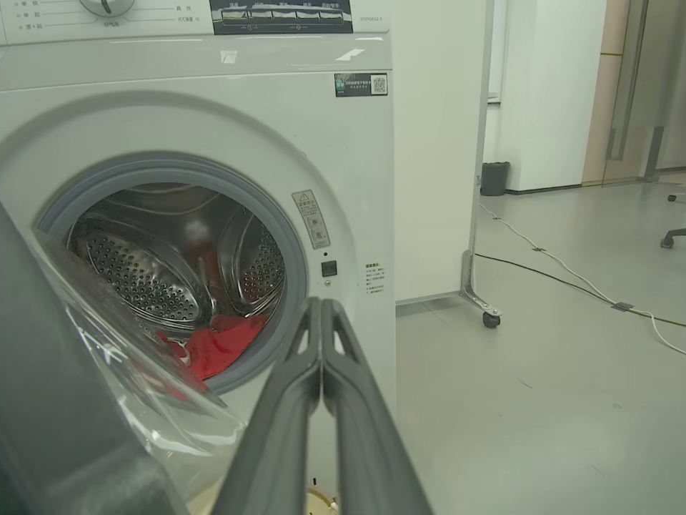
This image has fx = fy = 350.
Please identify which of pixel <567, 23> and pixel <422, 102> is nearest the camera. Format: JSON Answer: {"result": "pixel <422, 102>"}
Pixel <650, 98> is it farther from camera than the washing machine at pixel <191, 114>? Format: JSON Answer: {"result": true}
Which is closer to the camera if you compare pixel <327, 139> and pixel <73, 54>? Format: JSON Answer: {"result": "pixel <73, 54>"}
what is distance of pixel <404, 357> to the camera
[cm] Format: JSON Answer: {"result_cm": 100.5}
So how far away from us is pixel <311, 195> in this picture, in cm? Format: JSON Answer: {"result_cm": 42.8}
What is the true 3D distance from pixel <327, 139> to the washing machine at pixel <191, 114>, in cm? Format: JSON Answer: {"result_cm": 14.4}
